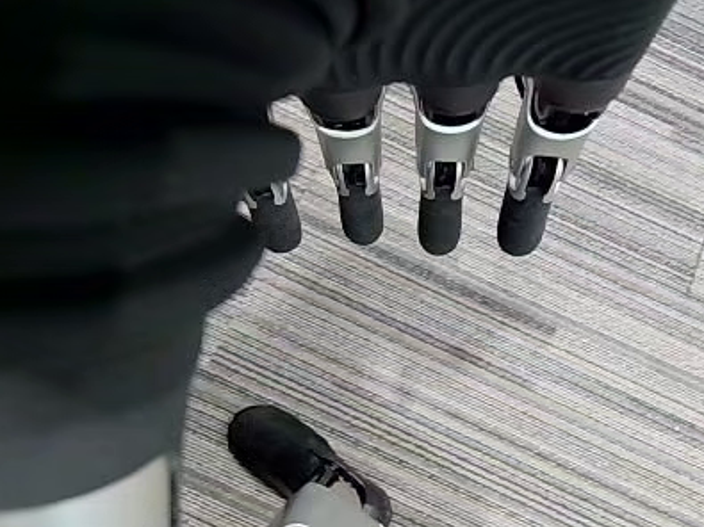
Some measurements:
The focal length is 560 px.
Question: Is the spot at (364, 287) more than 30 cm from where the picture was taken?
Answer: Yep

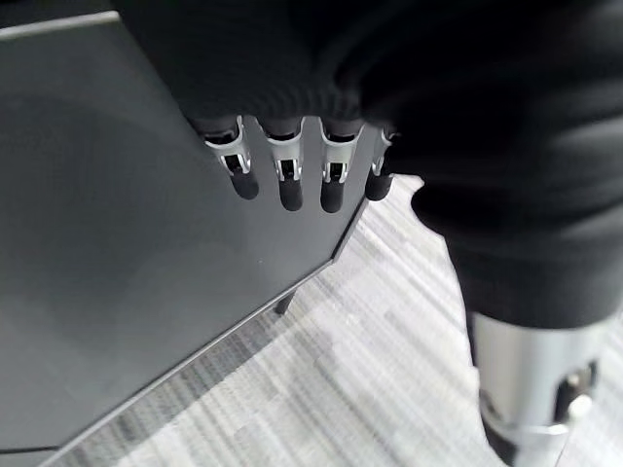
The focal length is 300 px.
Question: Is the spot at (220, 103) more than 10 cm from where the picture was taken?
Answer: Nope

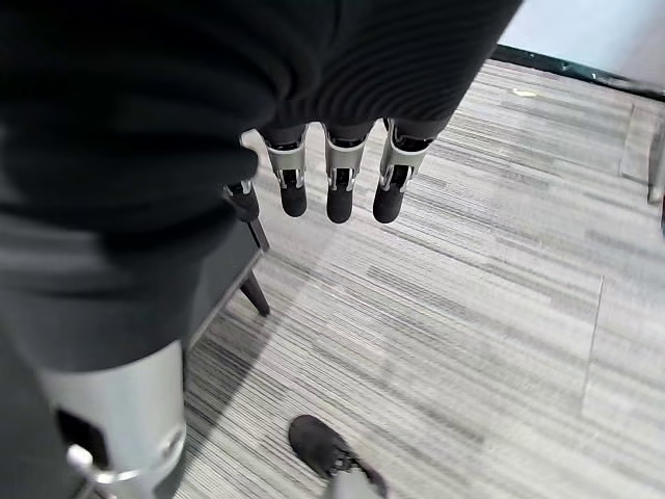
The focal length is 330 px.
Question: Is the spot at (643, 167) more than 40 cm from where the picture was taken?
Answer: Yep

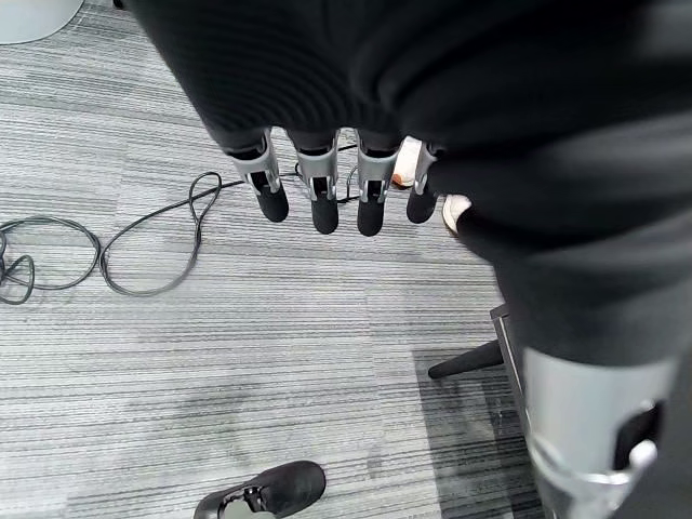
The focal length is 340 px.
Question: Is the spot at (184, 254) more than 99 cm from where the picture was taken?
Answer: Nope

